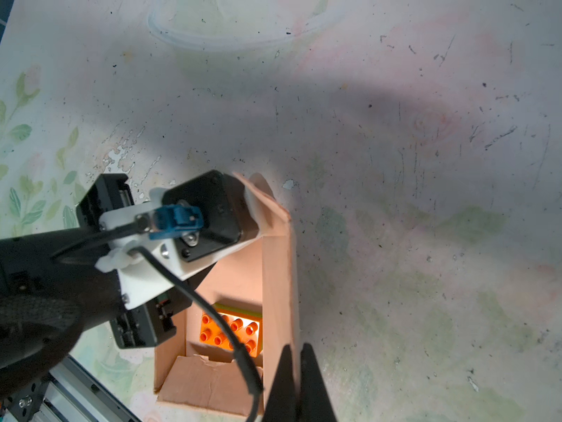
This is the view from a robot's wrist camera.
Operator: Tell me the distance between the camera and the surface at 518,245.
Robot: About 18 centimeters
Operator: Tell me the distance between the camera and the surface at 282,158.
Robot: About 25 centimeters
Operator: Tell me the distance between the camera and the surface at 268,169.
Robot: About 26 centimeters
